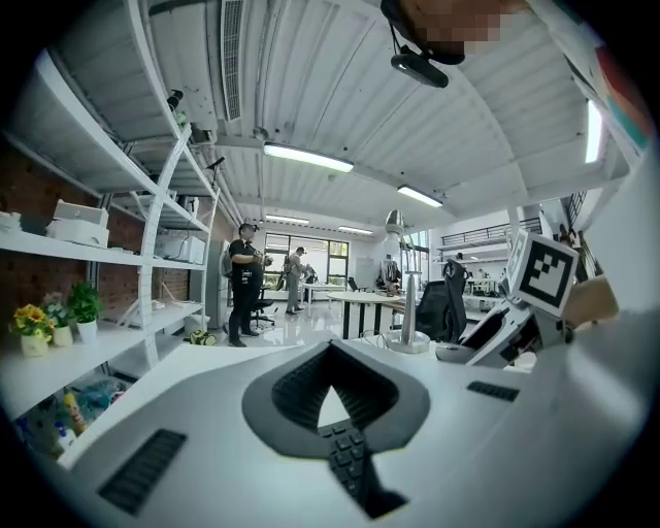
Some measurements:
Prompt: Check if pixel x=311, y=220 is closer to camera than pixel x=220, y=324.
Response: nope

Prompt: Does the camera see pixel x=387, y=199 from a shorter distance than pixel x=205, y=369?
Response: nope

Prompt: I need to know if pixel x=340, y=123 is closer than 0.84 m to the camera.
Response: nope

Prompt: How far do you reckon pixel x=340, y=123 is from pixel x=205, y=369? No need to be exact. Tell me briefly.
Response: 2.5 m

